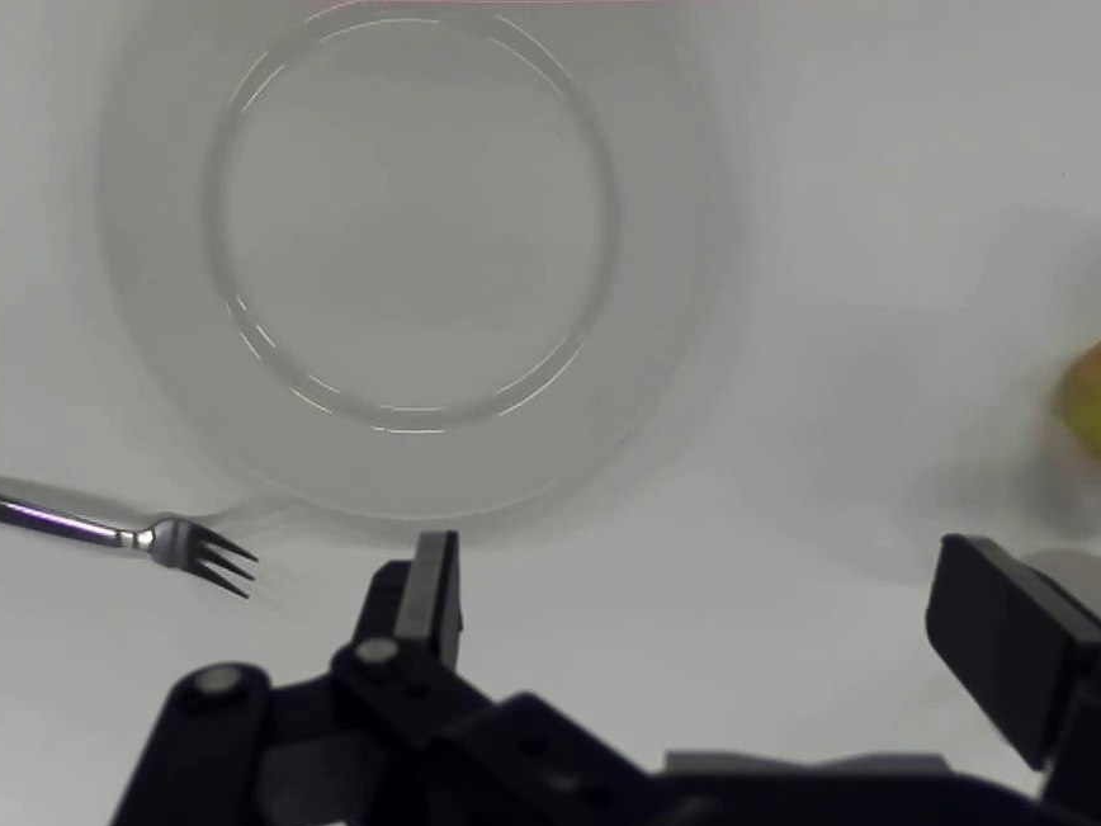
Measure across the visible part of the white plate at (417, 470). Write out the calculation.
Physical span ~ 25.9 cm
Edges: (107, 263), (721, 263)
Span in pixels = 721 - 107 = 614 px
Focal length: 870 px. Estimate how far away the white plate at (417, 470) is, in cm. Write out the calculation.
Distance from the camera = focal length * physical span / span in pixels = 870 * 25.9 / 614 = 36.7 cm
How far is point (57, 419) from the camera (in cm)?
39.8
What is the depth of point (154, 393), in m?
0.397
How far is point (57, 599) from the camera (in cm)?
41.7
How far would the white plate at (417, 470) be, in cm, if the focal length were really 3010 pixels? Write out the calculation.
Distance from the camera = focal length * physical span / span in pixels = 3010 * 25.9 / 614 = 127.0 cm
